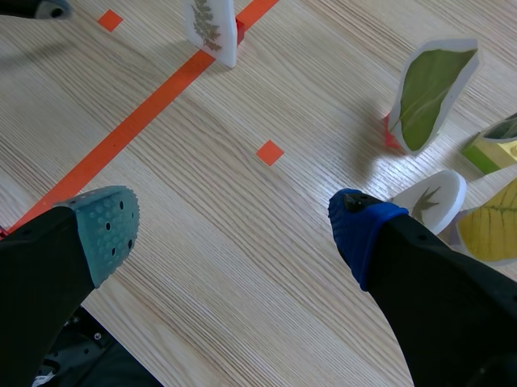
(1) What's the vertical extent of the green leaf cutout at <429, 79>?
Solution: about 0.125 m
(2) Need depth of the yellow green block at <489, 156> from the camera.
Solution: about 0.298 m
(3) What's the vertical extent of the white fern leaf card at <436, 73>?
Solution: about 0.136 m
